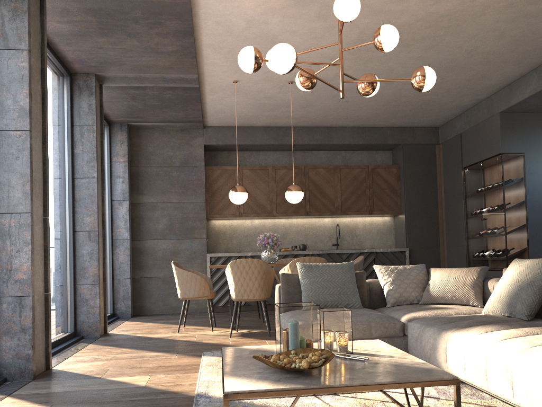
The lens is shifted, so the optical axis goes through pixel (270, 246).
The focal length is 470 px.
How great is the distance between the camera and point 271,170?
7.94 m

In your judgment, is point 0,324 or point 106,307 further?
point 106,307

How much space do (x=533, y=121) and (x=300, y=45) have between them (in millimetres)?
3718

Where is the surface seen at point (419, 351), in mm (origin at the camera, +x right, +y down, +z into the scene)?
(1022, 720, 3217)

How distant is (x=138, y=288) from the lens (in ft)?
24.6

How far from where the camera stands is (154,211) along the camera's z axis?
757 centimetres

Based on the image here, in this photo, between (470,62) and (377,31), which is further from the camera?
(470,62)

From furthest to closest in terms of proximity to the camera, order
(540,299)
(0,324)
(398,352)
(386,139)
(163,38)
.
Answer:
(386,139), (163,38), (0,324), (540,299), (398,352)

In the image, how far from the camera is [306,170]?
8.02 meters

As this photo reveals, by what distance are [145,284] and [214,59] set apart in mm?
3818

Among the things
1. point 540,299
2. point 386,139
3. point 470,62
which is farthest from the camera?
point 386,139

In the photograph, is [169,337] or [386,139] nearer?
[169,337]

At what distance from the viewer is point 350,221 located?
8.43m

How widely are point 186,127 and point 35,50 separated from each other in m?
4.01

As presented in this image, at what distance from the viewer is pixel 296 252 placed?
7.70 metres

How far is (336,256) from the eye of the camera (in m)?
7.80

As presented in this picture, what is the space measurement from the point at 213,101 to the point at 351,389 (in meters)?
5.51

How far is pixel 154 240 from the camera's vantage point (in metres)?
7.55

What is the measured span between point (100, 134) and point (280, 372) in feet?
15.1

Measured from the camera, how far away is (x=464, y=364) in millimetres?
2631

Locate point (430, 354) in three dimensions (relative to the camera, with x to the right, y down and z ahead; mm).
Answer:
(1042, 707, 3052)

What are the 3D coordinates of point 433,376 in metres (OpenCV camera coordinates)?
(0.65, 0.52, 1.87)

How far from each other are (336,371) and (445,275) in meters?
2.47
